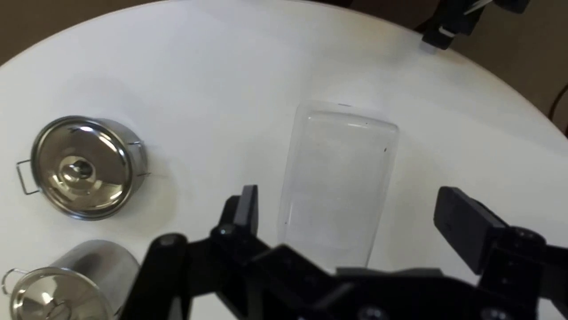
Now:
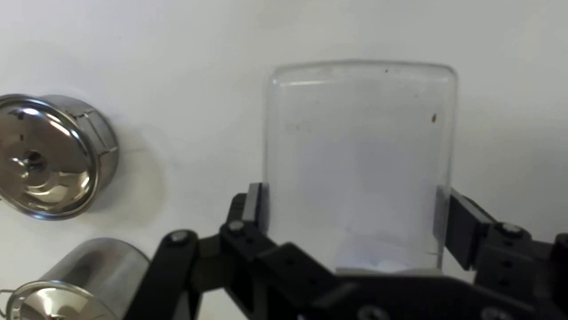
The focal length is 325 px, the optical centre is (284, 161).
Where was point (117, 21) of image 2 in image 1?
[178, 80]
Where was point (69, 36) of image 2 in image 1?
[136, 80]
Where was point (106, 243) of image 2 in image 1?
[107, 245]
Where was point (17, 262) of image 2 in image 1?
[17, 245]
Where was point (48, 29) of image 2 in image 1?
[122, 71]
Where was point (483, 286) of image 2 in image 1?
on the gripper
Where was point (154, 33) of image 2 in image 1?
[203, 95]
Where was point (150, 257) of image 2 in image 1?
[140, 261]
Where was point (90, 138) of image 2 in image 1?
[133, 158]
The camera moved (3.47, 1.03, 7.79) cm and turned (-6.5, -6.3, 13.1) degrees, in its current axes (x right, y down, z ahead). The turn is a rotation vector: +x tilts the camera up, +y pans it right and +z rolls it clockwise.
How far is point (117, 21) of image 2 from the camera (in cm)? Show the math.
Match in image 1: (178, 80)
Lens distortion: small
Without the rotation = (178, 80) rotated by (6.5, 6.3, -13.1) degrees = (194, 66)
Disparity in x = 194 - 117 = 77 px
Pixels from centre = 194 - 284 = -90 px
Depth = (focal length × move right - pixels from centre × move ahead) / disparity = (325 × 3.47 - (-90) × 7.79) / 77 = (1127.75 - (-701.1)) / 77 = 1828.85 / 77 = 23.8 cm
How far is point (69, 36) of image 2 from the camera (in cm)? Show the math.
Match in image 1: (136, 80)
Lens distortion: small
Without the rotation = (136, 80) rotated by (6.5, 6.3, -13.1) degrees = (155, 76)
Disparity in x = 155 - 69 = 86 px
Pixels from centre = 155 - 284 = -129 px
Depth = (focal length × move right - pixels from centre × move ahead) / disparity = (325 × 3.47 - (-129) × 7.79) / 86 = (1127.75 - (-1004.91)) / 86 = 2132.66 / 86 = 24.8 cm
